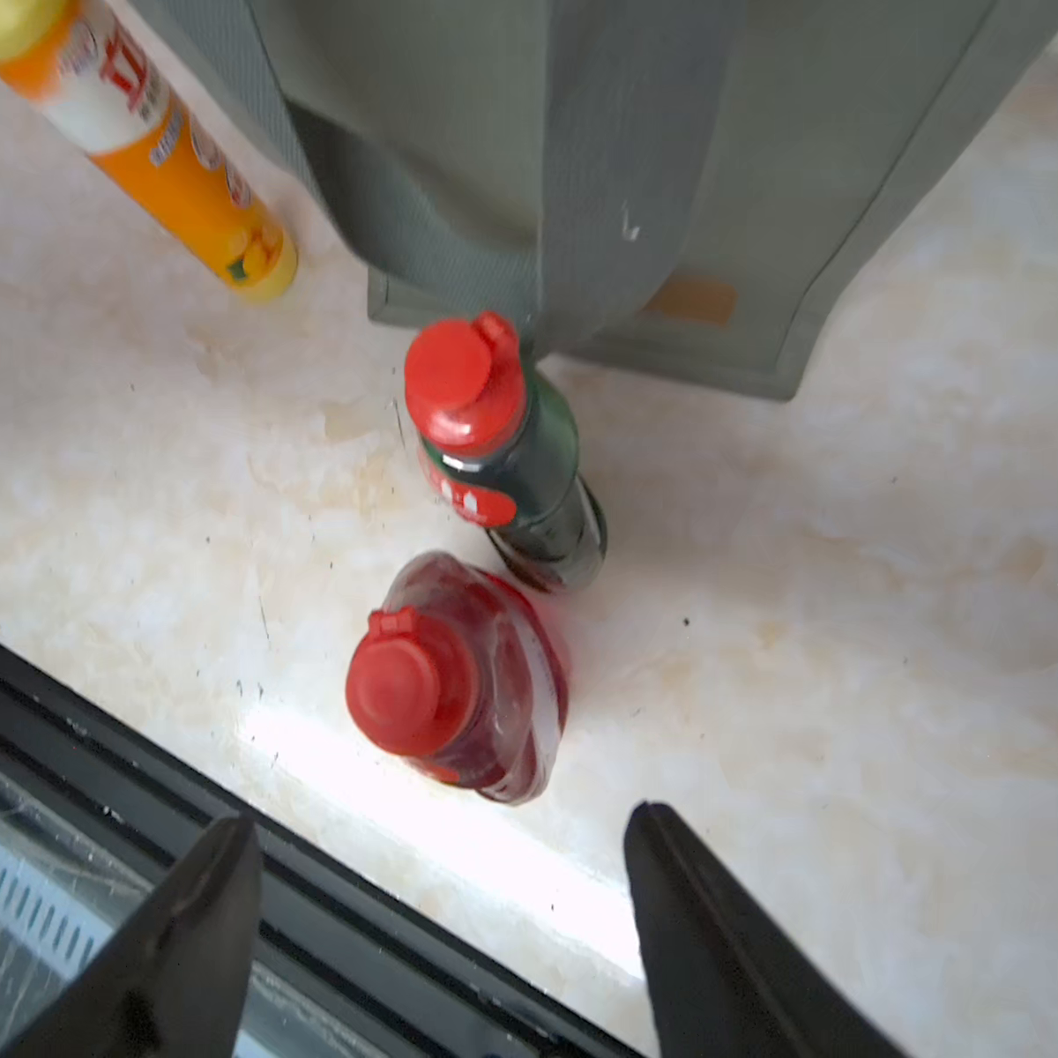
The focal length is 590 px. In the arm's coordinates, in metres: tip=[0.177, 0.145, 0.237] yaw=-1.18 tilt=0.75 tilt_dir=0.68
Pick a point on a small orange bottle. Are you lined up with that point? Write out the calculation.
Small orange bottle: pixel (62, 49)
Going straight down, the gripper lands at: (520, 770)
Gap right in the image ≈ -0.171 m
Gap up in the image ≈ 0.249 m
Image right, in the arm's axes = (cos(yaw), sin(yaw)) = (cos(-1.18), sin(-1.18)) = (0.381, -0.925)
Image up, in the arm's axes = (-sin(yaw), cos(yaw)) = (0.925, 0.381)
Move = gap right · image right + gap up · image up = -0.171 · (0.381, -0.925) + 0.249 · (0.925, 0.381) = (0.165, 0.253) m
Target = tip + move = (0.177, 0.145) + (0.165, 0.253) = (0.342, 0.398) m
Length of the move = √(0.165² + 0.253²) = 0.302 m
Lined up (within 0.02 m)? 0.302 ≥ 0.02, so no
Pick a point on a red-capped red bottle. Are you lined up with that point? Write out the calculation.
Red-capped red bottle: pixel (456, 674)
Going straight down, the gripper lands at: (520, 770)
Gap right in the image ≈ -0.007 m
Gap up in the image ≈ 0.025 m
Image right, in the arm's axes = (cos(yaw), sin(yaw)) = (cos(-1.18), sin(-1.18)) = (0.381, -0.925)
Image up, in the arm's axes = (-sin(yaw), cos(yaw)) = (0.925, 0.381)
Move = gap right · image right + gap up · image up = -0.007 · (0.381, -0.925) + 0.025 · (0.925, 0.381) = (0.020, 0.016) m
Target = tip + move = (0.177, 0.145) + (0.020, 0.016) = (0.197, 0.161) m
Length of the move = √(0.020² + 0.016²) = 0.026 m
Lined up (within 0.02 m)? 0.026 ≥ 0.02, so no
